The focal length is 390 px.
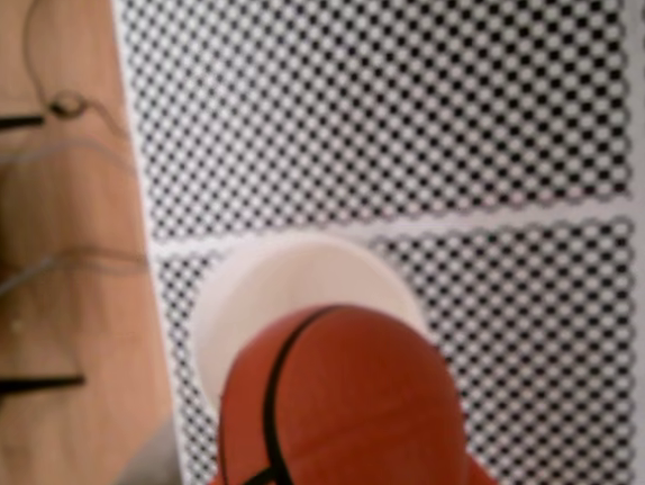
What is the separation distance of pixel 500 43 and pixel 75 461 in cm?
160.1

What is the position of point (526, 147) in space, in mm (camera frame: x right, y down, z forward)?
(112, -52, 215)

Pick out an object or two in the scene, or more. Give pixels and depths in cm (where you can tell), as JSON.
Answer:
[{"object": "checkered mat", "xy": [418, 107], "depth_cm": 22.5}, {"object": "bare wooden table", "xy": [48, 308], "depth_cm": 118.3}, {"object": "cup", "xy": [294, 281]}, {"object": "ball", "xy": [346, 416]}]

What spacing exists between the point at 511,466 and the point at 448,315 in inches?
4.01

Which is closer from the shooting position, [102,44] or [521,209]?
[521,209]

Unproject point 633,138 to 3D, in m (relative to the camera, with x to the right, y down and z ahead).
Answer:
(0.163, -0.054, 0.203)

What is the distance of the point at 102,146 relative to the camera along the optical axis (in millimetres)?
1061

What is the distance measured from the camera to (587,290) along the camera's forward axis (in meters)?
0.216

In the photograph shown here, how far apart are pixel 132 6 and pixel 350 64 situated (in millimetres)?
145

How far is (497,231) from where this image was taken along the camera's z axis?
22.3 cm

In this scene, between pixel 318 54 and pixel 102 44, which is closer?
pixel 318 54

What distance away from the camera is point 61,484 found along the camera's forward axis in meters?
1.289

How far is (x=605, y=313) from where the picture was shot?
0.704ft

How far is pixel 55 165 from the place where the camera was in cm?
110.2

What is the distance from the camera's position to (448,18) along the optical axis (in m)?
0.213

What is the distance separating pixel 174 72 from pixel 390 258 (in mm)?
178

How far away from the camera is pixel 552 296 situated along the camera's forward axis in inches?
8.67

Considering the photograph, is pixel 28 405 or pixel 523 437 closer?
pixel 523 437
